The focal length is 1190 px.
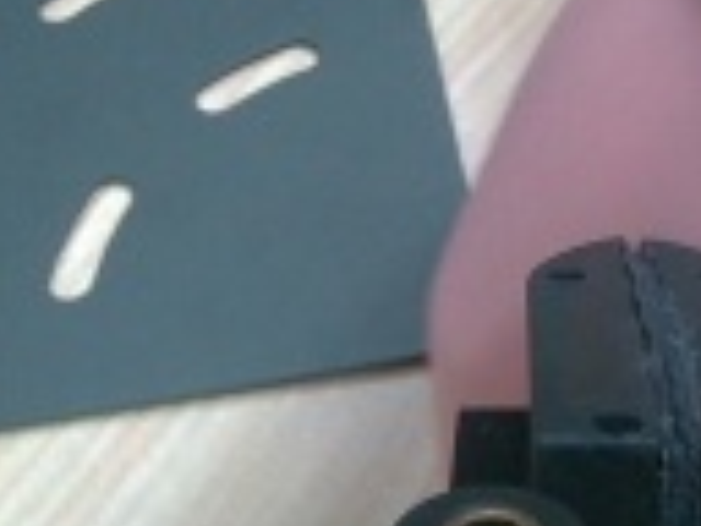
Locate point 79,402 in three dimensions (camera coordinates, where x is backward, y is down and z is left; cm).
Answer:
(-20.0, 2.3, 4.3)

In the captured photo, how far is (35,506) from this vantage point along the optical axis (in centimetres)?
19.3

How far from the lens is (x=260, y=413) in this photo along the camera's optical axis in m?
0.198

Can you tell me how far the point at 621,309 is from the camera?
9.8 cm

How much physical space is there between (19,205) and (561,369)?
0.507 feet

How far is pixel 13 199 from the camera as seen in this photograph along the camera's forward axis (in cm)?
22.4

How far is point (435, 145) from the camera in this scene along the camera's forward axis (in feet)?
0.733

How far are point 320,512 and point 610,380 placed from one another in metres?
0.109

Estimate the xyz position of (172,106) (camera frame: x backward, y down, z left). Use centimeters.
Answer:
(-23.4, -2.9, 3.3)

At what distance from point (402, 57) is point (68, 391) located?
0.294 feet

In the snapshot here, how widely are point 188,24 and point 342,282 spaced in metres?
0.069

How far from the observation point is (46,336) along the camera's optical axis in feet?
0.683

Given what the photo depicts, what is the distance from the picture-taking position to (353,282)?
0.209 m

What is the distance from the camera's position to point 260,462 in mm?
194

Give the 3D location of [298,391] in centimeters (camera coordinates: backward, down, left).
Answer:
(-20.0, 2.1, 0.8)

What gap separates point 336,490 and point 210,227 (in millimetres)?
55

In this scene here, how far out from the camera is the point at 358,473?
19.1 centimetres
